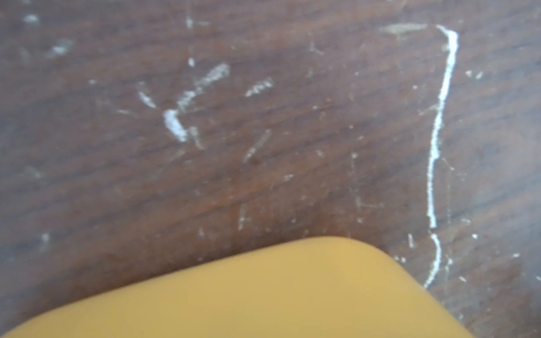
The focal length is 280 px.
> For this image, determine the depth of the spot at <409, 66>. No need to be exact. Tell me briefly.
I'd estimate 83 mm.
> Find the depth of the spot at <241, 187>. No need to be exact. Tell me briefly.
The camera is 88 mm from the spot at <241, 187>.
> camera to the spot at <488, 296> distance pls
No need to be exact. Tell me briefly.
About 120 mm from the camera.
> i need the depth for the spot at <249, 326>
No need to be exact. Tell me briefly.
About 65 mm from the camera.
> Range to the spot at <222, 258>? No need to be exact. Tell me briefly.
Approximately 95 mm.
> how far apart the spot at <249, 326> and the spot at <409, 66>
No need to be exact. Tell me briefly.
Just about 82 mm.
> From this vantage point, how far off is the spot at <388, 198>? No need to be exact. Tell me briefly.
Around 97 mm.
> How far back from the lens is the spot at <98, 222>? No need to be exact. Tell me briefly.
Roughly 85 mm from the viewpoint.
